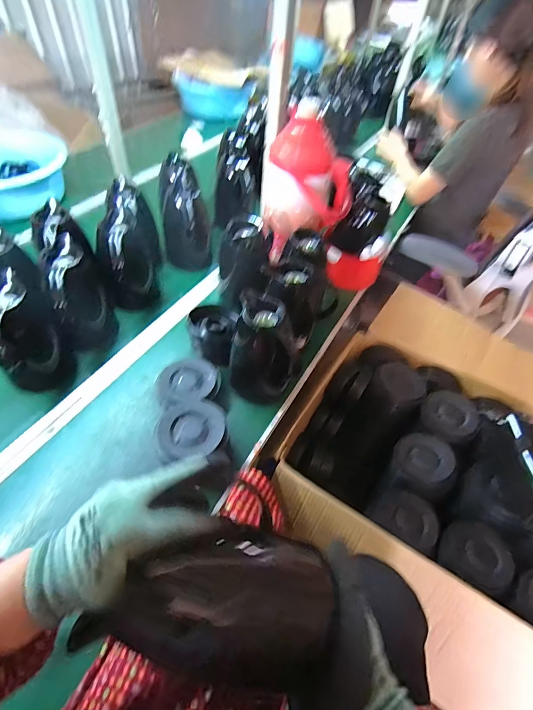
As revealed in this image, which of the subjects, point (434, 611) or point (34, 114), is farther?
point (34, 114)

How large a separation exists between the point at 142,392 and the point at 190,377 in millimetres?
108

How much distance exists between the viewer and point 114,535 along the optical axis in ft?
0.831

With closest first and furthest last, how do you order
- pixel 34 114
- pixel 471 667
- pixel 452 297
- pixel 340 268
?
pixel 471 667
pixel 340 268
pixel 452 297
pixel 34 114

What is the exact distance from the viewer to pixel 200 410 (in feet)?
2.122

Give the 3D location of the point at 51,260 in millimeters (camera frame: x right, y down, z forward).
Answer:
(-417, -183, 711)

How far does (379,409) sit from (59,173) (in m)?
1.181

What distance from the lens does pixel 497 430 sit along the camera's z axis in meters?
0.748

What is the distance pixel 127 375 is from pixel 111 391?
0.049 meters

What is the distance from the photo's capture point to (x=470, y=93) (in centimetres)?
127.0

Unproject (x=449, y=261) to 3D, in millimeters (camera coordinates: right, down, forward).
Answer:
(639, -326, 1278)

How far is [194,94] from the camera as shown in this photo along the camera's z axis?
174.1 cm

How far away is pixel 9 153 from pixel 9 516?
4.270 ft

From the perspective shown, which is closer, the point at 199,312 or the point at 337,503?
the point at 337,503

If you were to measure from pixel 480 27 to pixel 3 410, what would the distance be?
5.378 ft

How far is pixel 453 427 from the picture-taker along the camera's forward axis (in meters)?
0.799

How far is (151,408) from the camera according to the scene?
2.367ft

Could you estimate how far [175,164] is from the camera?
3.383 ft

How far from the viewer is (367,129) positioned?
6.677 feet

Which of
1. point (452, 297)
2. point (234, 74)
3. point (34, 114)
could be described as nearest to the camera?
point (452, 297)

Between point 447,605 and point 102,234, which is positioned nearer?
point 447,605

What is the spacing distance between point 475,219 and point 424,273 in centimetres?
27.8

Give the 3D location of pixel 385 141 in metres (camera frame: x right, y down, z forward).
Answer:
(0.490, -0.876, 1.508)
